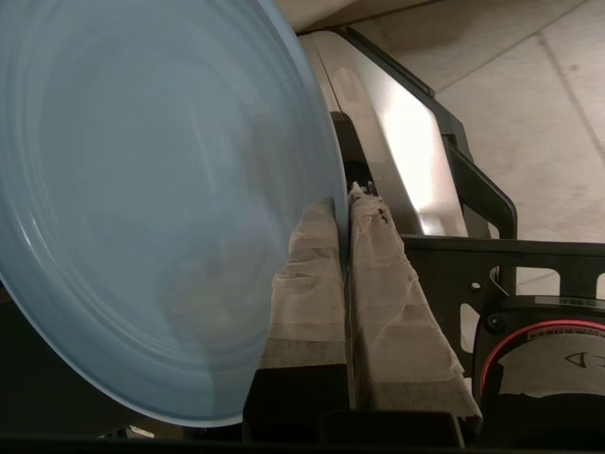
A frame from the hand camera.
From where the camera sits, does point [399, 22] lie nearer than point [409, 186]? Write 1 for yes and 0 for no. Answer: 0
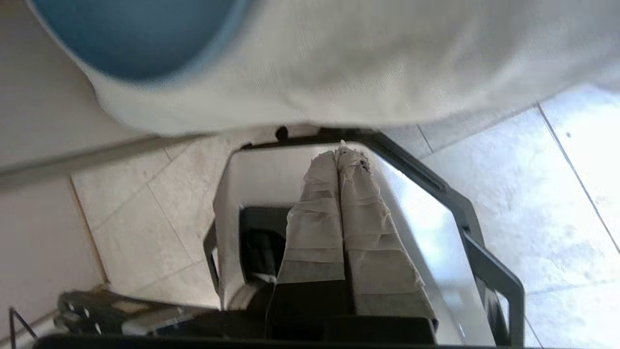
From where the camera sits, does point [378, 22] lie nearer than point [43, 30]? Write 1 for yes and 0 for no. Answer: 1
